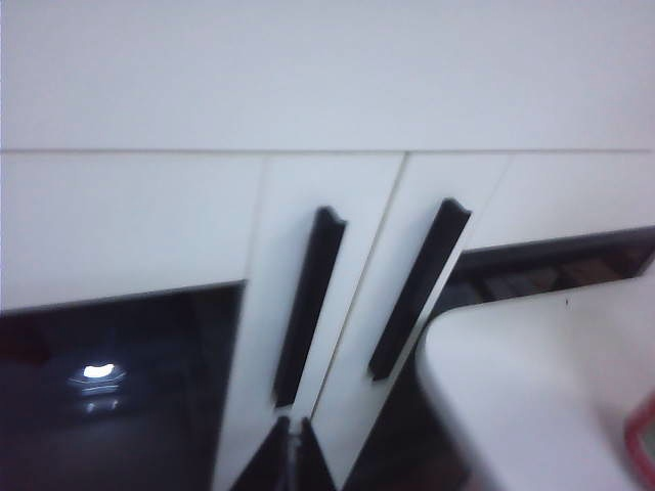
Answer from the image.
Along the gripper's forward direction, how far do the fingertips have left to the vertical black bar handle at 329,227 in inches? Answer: 5.1in
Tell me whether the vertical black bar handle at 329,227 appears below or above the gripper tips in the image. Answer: above
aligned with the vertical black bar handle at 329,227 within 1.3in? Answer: yes
